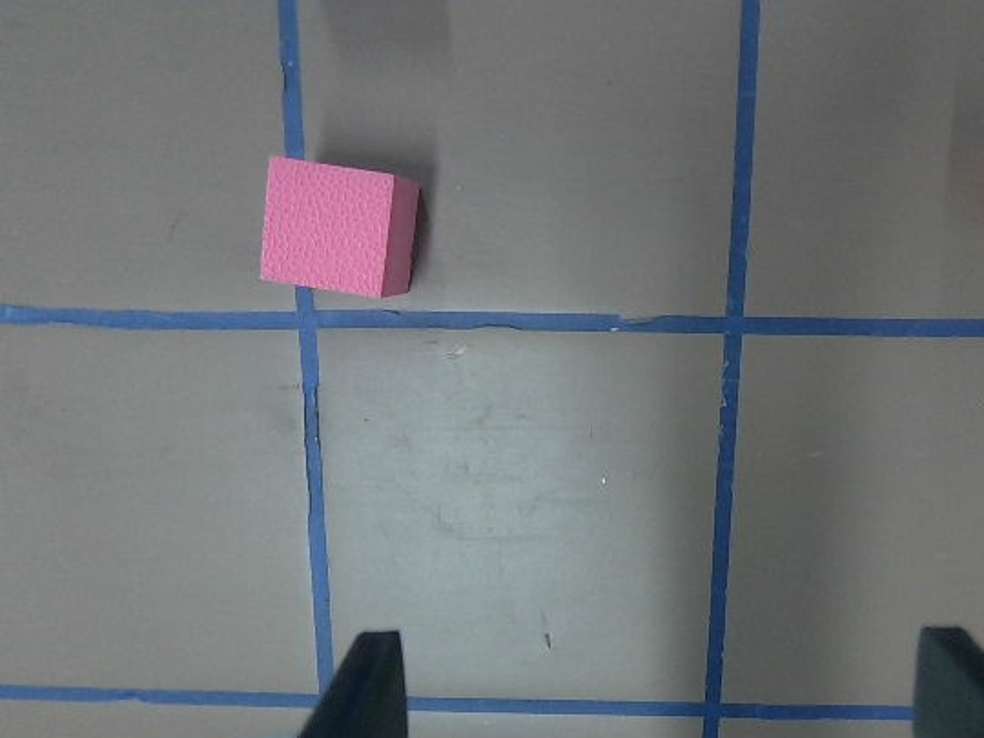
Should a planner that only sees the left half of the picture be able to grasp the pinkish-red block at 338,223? Yes.
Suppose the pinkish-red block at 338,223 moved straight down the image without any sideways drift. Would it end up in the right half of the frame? No.
